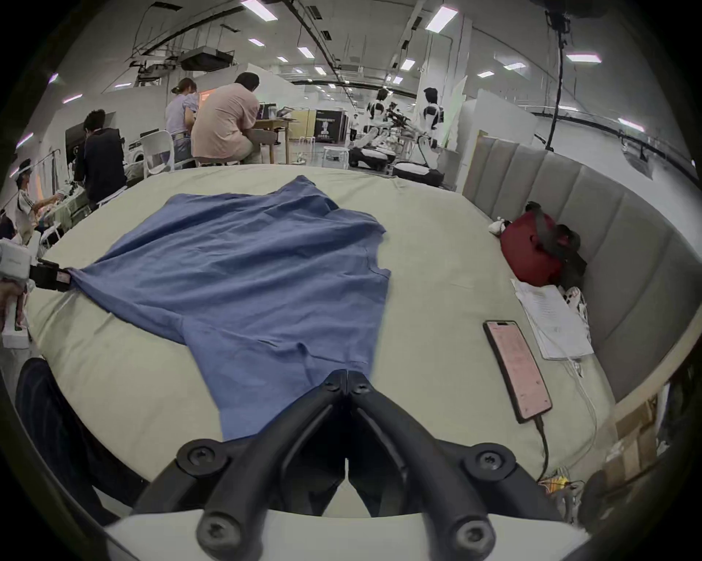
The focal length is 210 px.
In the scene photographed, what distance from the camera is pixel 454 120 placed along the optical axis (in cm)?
231.2

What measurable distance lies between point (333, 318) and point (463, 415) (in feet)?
0.615

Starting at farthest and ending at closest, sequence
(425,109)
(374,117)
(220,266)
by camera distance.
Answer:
(374,117) → (425,109) → (220,266)

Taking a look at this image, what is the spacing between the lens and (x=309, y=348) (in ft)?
0.701

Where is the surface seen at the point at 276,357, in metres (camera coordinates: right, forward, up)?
(-0.078, 0.199, -0.079)

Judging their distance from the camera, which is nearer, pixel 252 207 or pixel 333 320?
pixel 333 320

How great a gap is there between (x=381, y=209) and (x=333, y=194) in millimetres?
158

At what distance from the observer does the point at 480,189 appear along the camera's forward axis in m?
0.750

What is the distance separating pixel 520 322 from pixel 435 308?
0.176 meters

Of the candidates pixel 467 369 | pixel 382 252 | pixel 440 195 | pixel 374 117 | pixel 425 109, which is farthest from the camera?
pixel 374 117

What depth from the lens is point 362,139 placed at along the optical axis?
9.787 ft

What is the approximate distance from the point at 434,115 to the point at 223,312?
2964 mm

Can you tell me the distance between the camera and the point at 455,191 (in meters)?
2.564

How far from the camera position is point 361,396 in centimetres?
8.0

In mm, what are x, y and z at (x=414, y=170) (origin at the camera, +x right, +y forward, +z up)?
(845, 2431, 1475)

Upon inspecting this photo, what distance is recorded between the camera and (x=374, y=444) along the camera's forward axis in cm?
6.2

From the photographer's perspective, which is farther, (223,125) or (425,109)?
(425,109)

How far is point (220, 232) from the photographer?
1.159ft

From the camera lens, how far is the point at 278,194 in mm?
483

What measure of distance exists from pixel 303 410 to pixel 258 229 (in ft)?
1.232

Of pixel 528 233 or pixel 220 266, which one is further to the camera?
pixel 528 233

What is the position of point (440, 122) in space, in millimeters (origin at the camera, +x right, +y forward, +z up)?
(1201, 2089, 2124)

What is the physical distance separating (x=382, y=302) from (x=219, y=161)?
1.594 metres
